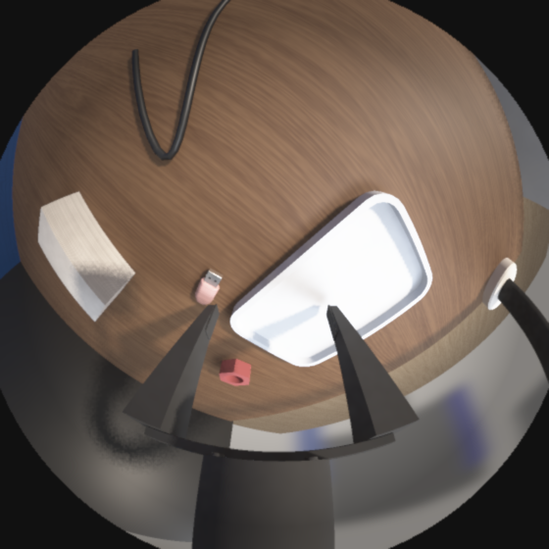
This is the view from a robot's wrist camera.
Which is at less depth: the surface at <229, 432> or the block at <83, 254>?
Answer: The block at <83, 254>.
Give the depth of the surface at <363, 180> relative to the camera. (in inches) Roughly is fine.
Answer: 4in.
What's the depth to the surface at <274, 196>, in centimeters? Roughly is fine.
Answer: 11cm.
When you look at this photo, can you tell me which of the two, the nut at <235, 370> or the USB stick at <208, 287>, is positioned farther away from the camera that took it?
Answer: The nut.
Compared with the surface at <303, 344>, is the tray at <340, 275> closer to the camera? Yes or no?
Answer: Yes.
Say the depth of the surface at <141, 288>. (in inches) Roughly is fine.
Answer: 6in.
